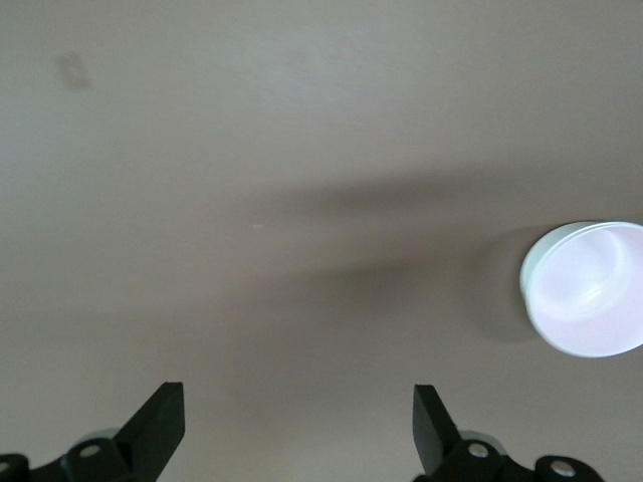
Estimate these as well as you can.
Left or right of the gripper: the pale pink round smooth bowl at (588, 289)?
Right
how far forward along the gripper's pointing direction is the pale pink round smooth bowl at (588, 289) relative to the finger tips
19.6 cm
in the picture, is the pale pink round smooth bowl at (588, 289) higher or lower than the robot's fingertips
Higher
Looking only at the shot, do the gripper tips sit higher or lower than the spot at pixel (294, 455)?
Higher
